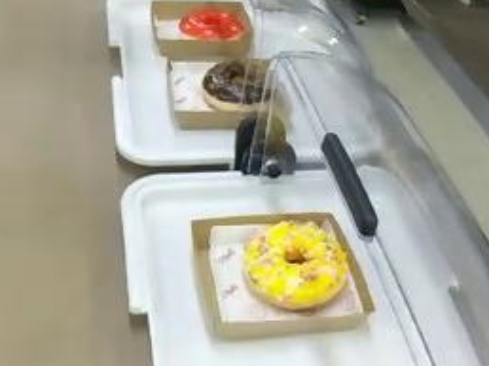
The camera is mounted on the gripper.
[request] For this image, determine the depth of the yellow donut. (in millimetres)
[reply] Close to 594 mm.
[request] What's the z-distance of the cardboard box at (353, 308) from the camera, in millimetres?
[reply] Looks like 584 mm.
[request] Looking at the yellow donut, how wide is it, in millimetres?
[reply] Around 93 mm across.
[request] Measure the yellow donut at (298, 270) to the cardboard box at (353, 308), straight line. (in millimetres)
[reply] Best guess: 60 mm.
